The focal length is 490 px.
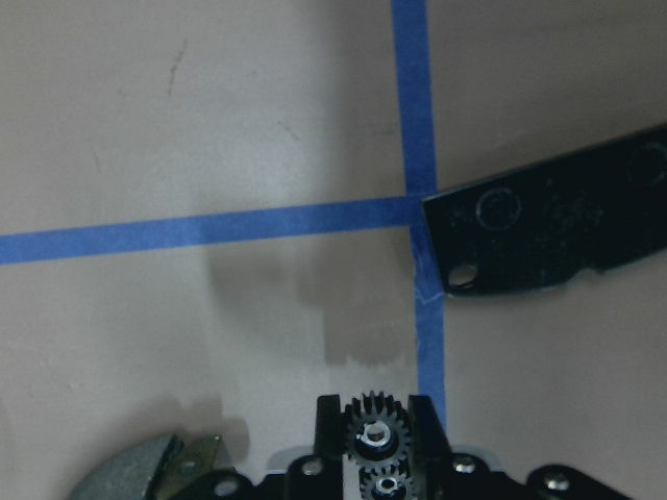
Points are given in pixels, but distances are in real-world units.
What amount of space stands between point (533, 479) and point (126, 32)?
16.0 cm

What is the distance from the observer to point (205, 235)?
6.59 inches

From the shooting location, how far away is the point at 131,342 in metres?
0.182

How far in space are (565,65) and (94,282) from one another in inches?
6.79

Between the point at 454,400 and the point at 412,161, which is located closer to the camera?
the point at 412,161

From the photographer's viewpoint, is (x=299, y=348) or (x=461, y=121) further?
(x=299, y=348)

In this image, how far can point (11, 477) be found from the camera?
203 millimetres

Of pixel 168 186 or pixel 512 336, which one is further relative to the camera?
pixel 512 336

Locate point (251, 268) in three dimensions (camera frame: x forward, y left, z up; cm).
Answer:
(17.2, 3.2, -0.6)

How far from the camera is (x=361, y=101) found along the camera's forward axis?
5.99 inches

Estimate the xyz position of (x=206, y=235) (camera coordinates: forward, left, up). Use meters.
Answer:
(0.167, 0.046, 0.006)

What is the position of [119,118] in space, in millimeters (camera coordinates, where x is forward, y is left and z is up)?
(151, 69, 42)

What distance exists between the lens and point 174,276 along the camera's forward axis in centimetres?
17.3

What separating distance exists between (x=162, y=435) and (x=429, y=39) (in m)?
0.175

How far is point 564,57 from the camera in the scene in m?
0.148

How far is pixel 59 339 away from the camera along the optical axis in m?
0.181

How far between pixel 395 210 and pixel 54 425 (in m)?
0.160

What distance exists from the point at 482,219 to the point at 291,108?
7.1 centimetres

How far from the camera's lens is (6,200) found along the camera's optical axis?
160 millimetres

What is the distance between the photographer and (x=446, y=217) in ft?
0.528

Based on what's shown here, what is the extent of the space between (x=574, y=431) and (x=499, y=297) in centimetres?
7.0
